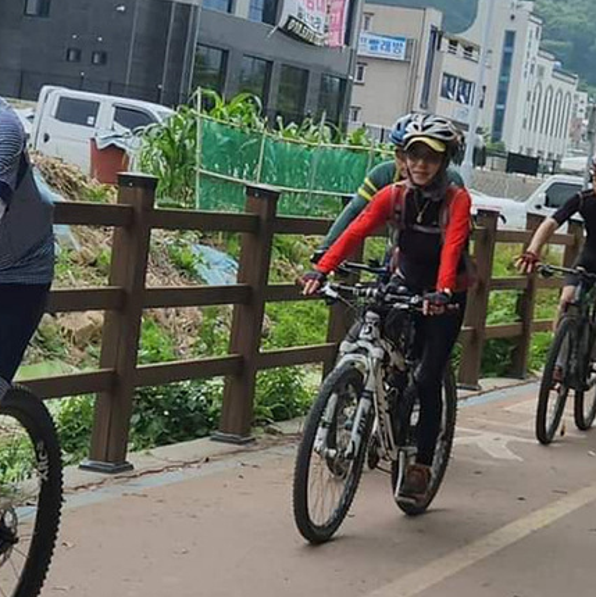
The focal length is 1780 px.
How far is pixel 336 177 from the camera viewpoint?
81.8 ft

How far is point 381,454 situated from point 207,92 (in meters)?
15.9

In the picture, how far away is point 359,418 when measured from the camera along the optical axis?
26.8 ft

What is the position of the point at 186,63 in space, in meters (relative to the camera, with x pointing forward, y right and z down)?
(63.92, -3.94, -8.35)

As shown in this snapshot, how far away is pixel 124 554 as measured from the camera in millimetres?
7520

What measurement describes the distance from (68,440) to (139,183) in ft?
6.87

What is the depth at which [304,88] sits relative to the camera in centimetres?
7232

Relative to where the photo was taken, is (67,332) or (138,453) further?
(67,332)

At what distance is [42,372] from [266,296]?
11.5ft

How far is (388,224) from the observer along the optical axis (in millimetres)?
8977

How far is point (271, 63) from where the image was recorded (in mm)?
69569

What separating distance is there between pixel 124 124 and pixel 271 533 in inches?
872

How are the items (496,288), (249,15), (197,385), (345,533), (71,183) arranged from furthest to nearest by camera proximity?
(249,15) → (71,183) → (496,288) → (197,385) → (345,533)

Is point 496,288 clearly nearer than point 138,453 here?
No

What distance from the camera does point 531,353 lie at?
699 inches

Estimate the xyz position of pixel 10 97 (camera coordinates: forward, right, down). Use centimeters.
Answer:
(6008, -956, -667)

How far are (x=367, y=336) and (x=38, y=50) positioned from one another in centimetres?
5759

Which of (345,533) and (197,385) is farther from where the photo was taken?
(197,385)

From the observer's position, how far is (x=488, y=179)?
174 feet

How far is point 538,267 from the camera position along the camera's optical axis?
13579 mm

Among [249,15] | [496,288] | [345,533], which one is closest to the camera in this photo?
[345,533]

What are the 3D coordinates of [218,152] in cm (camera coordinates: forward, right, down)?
(2175, -96, -177)

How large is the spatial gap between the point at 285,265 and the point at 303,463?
42.2 feet
